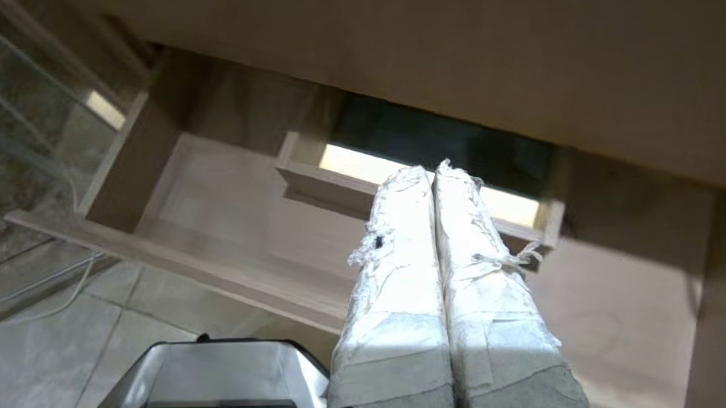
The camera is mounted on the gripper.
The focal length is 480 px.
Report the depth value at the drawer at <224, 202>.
84.2 cm.

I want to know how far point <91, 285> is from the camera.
108.6 cm.

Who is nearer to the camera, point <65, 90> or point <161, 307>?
Point <65, 90>.

